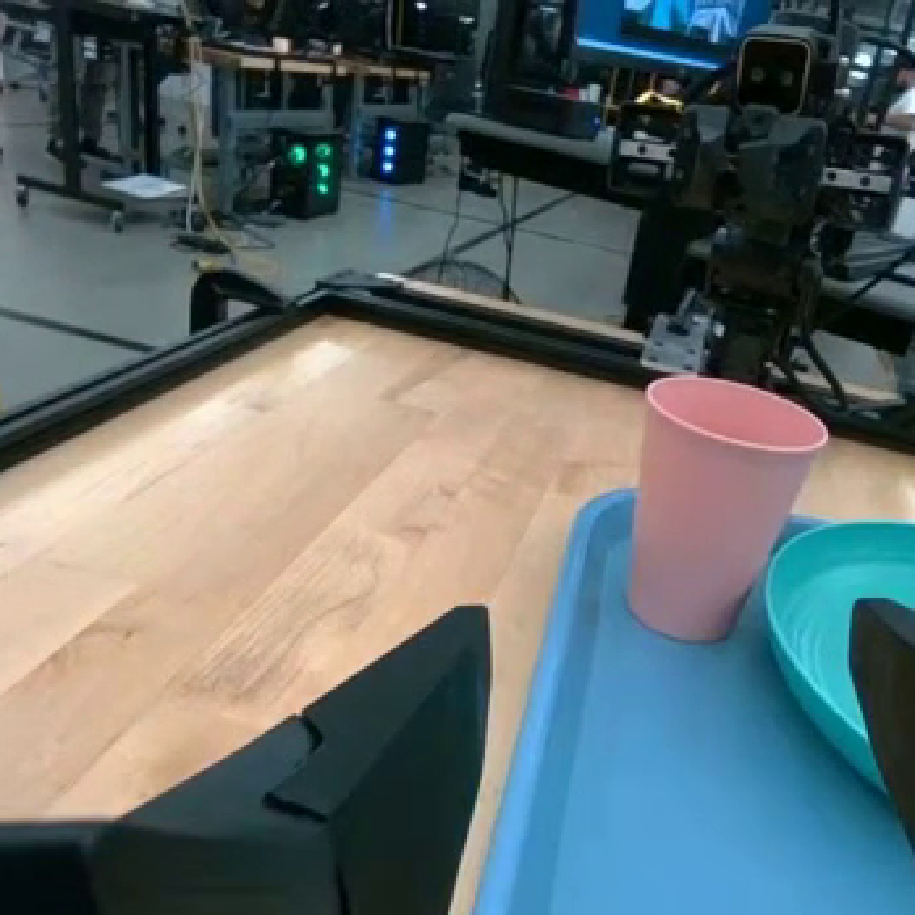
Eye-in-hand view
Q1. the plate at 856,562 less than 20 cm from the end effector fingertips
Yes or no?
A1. no

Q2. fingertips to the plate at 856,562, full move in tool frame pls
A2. 13.5 cm right / 14.3 cm down / 32.1 cm forward

